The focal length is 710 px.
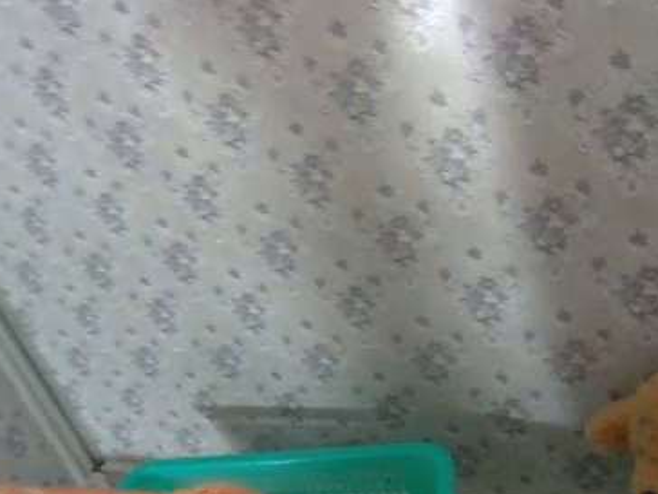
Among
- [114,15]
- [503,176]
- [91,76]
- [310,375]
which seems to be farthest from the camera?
[310,375]

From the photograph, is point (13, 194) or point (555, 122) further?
point (13, 194)

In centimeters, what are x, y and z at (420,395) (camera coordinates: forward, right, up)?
(68.7, 8.6, -14.3)

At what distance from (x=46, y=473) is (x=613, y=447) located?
0.718 metres

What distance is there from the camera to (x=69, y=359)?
0.868 meters

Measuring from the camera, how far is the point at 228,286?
701 mm

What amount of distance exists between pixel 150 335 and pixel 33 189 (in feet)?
0.676

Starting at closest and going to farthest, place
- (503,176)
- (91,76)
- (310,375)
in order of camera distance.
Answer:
(503,176), (91,76), (310,375)

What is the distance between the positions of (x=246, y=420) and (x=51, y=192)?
33.5 centimetres

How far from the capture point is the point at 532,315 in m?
0.599

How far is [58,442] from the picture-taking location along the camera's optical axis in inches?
36.70

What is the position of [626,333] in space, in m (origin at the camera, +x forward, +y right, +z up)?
(0.578, 0.229, -0.069)

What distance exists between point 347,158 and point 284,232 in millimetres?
100

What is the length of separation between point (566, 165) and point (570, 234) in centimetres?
5.5

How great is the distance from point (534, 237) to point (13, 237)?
22.05 inches

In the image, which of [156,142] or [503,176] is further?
[156,142]

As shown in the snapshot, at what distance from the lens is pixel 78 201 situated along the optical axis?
0.712 m

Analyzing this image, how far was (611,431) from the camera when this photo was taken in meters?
0.567

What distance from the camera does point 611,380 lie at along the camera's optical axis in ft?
1.985

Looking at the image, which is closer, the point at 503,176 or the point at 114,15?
the point at 503,176

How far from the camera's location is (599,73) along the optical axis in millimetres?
488

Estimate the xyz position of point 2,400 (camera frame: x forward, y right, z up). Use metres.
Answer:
(0.863, -0.426, -0.199)

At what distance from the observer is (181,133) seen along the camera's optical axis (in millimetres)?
622
